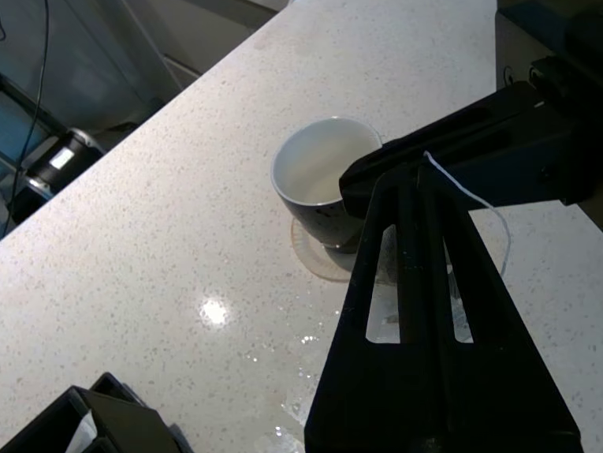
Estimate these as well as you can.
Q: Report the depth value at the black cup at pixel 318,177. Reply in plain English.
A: The black cup at pixel 318,177 sits about 41.1 cm away.
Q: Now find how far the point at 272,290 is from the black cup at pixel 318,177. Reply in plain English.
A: It's about 11.9 cm.
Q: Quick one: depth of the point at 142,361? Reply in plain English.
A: Maybe 47.2 cm.
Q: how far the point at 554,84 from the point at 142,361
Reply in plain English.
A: Around 42.1 cm.
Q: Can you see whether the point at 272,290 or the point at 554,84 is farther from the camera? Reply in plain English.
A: The point at 272,290, I'd say.
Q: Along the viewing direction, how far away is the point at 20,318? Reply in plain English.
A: About 54.1 cm from the camera.
